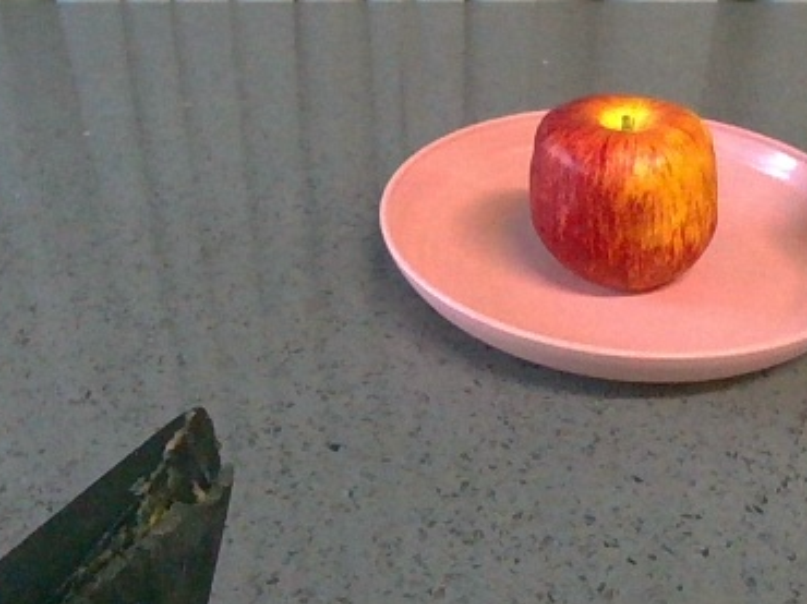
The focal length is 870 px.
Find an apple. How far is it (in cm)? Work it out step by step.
Location: (624, 171)
Edges: (622, 94), (622, 288)
Size in pixels = 288 - 94 = 194 px
True size ≈ 7.3 cm
Depth = focal length · true size / size in pixels = 870 · 7.3 / 194 = 32.7 cm
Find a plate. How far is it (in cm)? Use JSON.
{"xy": [799, 258], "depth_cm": 35.1}
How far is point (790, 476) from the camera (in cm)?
26.0
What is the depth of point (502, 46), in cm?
63.0
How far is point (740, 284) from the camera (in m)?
0.340
